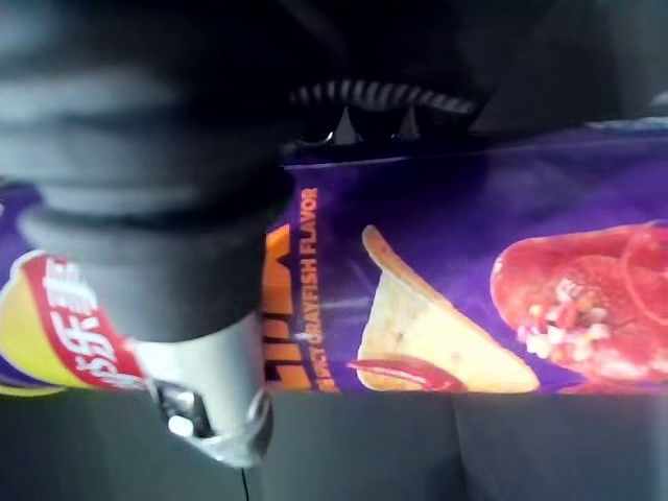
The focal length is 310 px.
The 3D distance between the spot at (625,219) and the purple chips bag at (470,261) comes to 3 cm.
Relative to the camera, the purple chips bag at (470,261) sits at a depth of 7 cm.
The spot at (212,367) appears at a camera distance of 6 cm.
